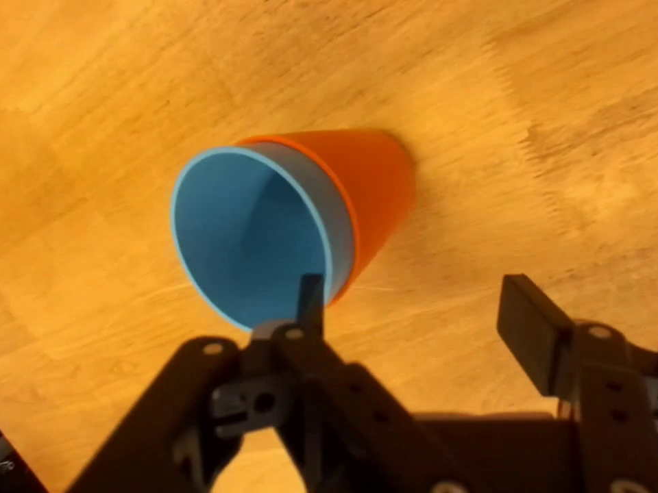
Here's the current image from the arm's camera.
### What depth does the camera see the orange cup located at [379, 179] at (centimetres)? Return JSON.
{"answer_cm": 21.3}

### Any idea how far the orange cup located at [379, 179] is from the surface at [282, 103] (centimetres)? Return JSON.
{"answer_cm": 9.5}

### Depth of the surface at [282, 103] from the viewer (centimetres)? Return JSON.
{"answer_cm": 27.7}

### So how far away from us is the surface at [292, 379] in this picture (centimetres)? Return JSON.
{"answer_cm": 10.9}

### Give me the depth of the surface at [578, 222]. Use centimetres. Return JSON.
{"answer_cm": 25.0}

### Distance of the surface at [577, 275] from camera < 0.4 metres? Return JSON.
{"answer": true}

